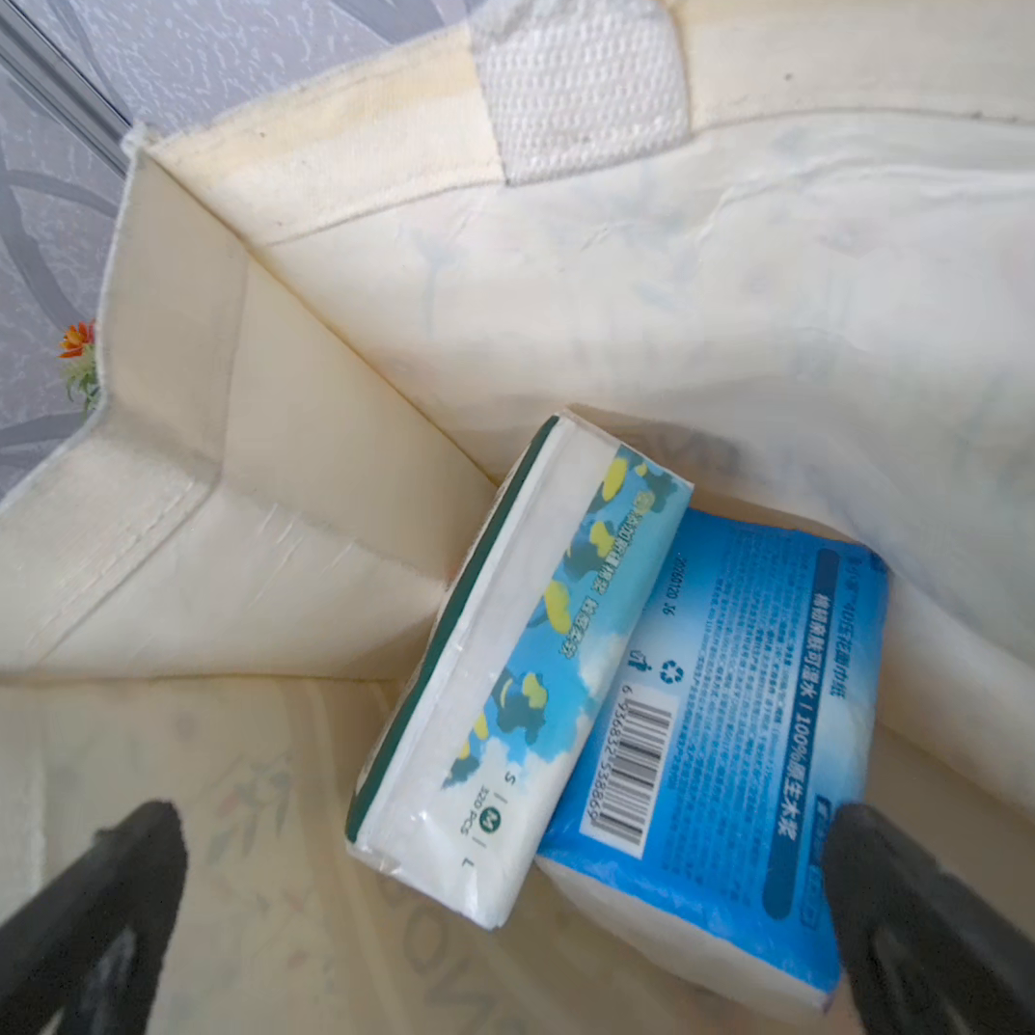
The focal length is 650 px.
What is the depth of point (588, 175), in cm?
13.5
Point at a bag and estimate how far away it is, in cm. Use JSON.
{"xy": [959, 225], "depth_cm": 11.3}
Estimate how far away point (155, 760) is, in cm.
16.3
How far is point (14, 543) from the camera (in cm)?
12.4
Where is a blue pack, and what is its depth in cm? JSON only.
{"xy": [721, 763], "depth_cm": 19.8}
